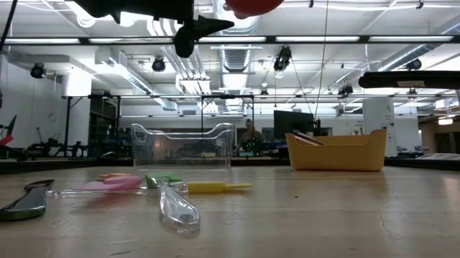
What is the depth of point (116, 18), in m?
0.396
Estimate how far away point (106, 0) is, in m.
0.380
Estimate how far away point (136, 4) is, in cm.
38.8
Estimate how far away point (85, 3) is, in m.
0.390
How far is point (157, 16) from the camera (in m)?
0.405
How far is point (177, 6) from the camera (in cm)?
39.4
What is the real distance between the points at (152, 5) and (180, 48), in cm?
9.1
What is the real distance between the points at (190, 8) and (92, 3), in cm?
16.1
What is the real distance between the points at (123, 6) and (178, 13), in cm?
9.1
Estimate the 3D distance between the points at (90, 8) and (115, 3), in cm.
5.8
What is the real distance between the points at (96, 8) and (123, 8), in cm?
5.3
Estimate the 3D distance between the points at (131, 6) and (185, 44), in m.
0.106
